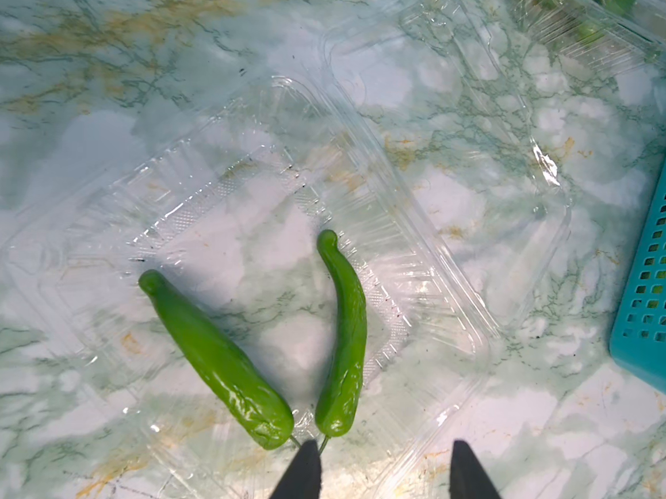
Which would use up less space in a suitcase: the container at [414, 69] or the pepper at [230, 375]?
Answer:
the pepper
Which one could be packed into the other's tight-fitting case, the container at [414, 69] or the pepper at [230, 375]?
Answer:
the pepper
